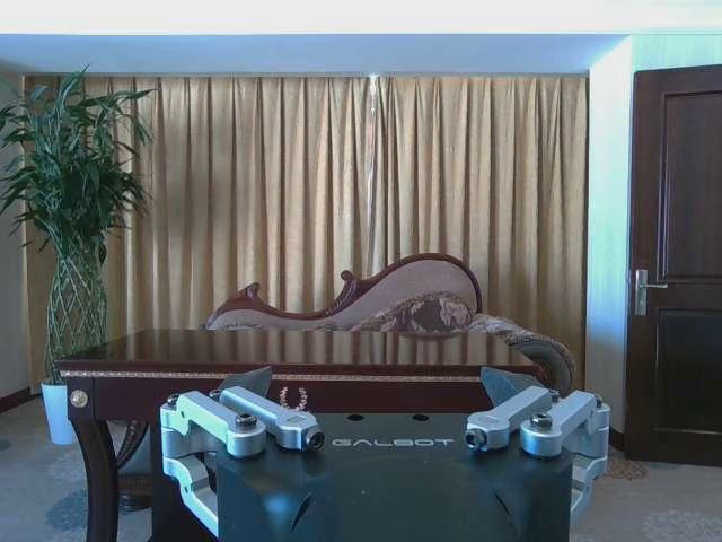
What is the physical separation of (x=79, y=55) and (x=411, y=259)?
2380 millimetres

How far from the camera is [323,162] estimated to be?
3.203 meters

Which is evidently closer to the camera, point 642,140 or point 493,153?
point 642,140

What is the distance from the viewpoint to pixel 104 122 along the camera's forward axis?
2611 mm

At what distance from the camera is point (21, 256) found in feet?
10.456

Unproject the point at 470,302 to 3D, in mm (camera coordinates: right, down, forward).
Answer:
(685, 172, 2647)

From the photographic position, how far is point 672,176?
2.237m

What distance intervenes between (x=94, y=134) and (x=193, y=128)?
726mm

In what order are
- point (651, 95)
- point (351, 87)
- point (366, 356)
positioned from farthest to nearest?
point (351, 87) → point (651, 95) → point (366, 356)

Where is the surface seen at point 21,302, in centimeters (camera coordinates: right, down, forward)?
(-244.1, 21.0, 318.9)

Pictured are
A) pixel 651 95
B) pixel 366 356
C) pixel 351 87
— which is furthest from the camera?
pixel 351 87

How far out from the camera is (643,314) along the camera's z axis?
229.2 centimetres

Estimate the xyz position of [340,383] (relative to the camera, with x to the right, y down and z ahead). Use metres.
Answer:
(-0.040, 0.267, 1.073)

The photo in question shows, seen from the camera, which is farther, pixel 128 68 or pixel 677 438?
pixel 128 68

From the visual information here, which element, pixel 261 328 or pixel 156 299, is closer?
pixel 261 328

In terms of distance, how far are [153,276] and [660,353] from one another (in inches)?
127.38

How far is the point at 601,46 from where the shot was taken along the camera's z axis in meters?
2.526

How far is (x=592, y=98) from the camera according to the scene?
277.2 cm

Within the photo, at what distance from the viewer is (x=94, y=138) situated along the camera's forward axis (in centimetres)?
264.3

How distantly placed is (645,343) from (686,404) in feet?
1.194

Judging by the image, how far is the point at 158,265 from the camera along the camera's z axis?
10.588ft

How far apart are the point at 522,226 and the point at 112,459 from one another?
2.928m

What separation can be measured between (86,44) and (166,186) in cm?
99.1
